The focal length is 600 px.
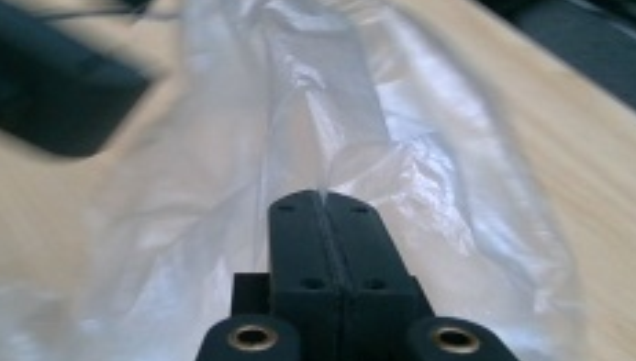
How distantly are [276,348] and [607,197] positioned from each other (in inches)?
14.53

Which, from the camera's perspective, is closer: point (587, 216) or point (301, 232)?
point (301, 232)

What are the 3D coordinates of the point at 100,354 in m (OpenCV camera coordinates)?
(-0.096, 0.076, 0.253)

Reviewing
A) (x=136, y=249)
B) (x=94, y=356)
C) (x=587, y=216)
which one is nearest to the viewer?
(x=94, y=356)

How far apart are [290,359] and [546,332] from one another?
27.6 cm

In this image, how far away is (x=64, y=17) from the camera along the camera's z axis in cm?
40.2

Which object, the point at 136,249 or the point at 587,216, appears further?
the point at 587,216

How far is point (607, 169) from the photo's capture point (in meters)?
0.408

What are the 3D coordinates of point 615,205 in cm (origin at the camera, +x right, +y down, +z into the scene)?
(18.3, 1.6, 38.6)

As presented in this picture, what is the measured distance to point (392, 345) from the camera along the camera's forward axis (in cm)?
8.1

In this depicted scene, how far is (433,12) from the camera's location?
0.490m

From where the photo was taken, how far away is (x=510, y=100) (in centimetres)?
43.5

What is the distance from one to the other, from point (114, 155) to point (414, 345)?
11.42 inches

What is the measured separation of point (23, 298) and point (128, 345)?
0.185 ft

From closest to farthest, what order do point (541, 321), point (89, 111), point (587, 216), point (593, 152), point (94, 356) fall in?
point (89, 111) < point (94, 356) < point (541, 321) < point (587, 216) < point (593, 152)

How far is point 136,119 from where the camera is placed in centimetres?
35.0

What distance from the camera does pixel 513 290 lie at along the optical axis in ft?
1.057

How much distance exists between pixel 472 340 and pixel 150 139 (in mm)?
289

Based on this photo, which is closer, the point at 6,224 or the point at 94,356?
the point at 94,356

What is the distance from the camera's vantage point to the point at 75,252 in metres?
0.286

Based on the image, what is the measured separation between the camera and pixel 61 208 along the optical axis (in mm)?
301

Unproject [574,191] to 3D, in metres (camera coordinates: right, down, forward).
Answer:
(0.158, 0.007, 0.387)

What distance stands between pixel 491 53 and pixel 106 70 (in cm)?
42.7
